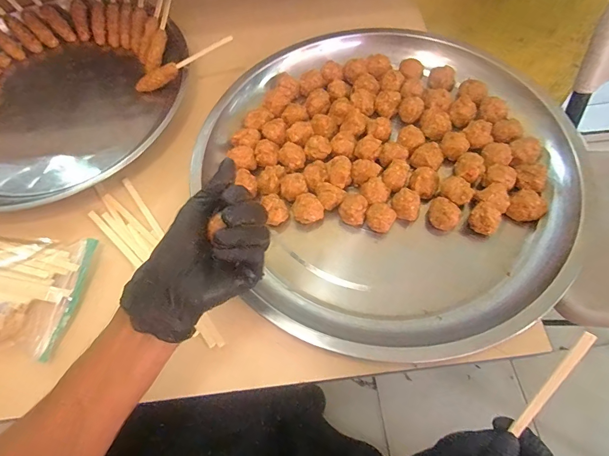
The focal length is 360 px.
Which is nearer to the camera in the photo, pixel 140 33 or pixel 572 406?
pixel 140 33

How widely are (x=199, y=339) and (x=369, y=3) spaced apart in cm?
67.3

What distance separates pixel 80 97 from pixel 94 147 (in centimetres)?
10.9

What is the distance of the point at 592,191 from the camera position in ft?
2.85

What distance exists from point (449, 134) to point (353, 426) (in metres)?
0.87

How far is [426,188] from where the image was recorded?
1.520 feet

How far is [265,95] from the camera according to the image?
0.53 meters

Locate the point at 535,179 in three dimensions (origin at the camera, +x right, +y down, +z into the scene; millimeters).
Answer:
(285, -60, 449)

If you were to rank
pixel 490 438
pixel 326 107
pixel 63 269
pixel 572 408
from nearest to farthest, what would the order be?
pixel 490 438, pixel 63 269, pixel 326 107, pixel 572 408

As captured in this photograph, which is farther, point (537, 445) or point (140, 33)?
point (140, 33)

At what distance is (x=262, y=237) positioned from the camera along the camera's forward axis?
0.31m

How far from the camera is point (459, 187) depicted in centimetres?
44.4

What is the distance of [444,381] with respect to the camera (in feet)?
3.16

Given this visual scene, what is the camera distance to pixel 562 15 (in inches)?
36.11

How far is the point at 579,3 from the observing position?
888 millimetres

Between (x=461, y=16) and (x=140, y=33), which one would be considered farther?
(x=461, y=16)

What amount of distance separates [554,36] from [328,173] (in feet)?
2.97

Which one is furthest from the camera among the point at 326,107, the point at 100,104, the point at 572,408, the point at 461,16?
the point at 572,408

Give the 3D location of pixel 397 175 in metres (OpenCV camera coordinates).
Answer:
(0.118, -0.066, 0.460)

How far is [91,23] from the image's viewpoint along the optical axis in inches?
25.09

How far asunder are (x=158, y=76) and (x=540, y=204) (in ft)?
1.87

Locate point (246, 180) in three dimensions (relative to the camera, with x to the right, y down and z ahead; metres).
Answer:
(-0.076, -0.062, 0.473)

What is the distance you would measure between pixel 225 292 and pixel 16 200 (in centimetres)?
39.4
